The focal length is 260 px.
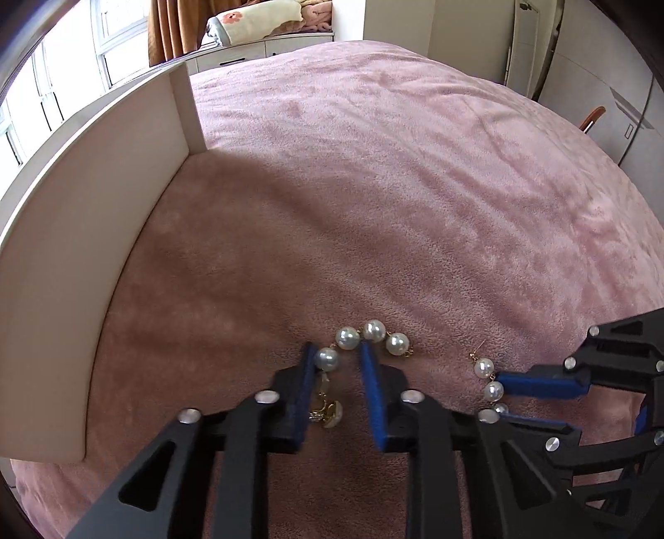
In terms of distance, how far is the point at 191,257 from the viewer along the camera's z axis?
139mm

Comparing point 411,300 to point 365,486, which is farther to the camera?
point 411,300

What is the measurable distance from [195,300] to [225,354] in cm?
3.7

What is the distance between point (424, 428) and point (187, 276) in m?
0.141

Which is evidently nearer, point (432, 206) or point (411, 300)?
point (411, 300)

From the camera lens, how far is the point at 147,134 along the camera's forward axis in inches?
4.90

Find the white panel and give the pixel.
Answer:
(96, 232)

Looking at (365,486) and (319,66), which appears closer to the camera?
(365,486)

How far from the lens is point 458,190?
17.5 cm

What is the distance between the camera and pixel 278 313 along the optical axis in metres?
0.126

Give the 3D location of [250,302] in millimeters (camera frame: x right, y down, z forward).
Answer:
(-44, 9, 128)

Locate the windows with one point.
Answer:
[62, 75]

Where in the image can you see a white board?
(83, 257)

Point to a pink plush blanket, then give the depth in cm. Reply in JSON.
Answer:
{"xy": [374, 187], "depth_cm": 17.1}

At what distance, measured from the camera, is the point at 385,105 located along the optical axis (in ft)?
0.760

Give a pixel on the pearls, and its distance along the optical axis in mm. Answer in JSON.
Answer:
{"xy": [376, 331], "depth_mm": 123}

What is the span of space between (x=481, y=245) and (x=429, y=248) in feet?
0.135

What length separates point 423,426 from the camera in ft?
0.208

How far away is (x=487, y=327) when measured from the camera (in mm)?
129

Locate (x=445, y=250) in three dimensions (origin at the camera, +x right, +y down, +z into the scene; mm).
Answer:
(71, -22, 150)

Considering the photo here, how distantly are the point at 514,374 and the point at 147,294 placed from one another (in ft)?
0.715

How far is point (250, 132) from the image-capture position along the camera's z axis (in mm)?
210
